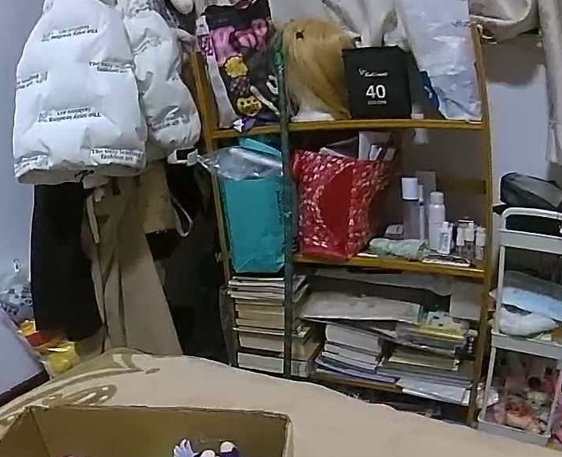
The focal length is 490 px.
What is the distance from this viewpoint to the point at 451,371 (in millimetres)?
1145

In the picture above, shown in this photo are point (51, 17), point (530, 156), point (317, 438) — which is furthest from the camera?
point (530, 156)

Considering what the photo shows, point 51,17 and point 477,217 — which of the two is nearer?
point 51,17

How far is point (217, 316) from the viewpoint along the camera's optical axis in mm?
1362

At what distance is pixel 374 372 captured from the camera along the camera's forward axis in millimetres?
1204

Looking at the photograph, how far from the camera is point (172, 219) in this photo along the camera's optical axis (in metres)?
1.341

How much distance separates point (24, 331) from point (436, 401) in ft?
3.716

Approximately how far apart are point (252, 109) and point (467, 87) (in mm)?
517

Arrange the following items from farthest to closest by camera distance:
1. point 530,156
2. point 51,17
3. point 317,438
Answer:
1. point 530,156
2. point 51,17
3. point 317,438

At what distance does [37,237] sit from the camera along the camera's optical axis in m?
1.175

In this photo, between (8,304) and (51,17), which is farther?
(8,304)

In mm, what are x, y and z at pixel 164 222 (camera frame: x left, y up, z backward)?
(314, 20, -1313)

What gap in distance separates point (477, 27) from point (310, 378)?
970mm

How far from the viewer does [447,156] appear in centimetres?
127.9

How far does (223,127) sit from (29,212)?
65.8 cm

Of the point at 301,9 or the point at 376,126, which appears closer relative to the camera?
the point at 376,126

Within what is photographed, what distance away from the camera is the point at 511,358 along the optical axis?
3.914 feet

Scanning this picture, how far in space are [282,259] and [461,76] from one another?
2.023 feet

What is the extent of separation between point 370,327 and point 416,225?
0.279m

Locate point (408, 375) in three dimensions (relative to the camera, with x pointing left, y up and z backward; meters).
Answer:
(-0.336, -0.351, -1.183)

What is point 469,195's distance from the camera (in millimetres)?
1232

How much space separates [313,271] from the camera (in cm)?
128.2

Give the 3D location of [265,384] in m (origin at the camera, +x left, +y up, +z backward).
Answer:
(0.018, -0.206, -0.633)
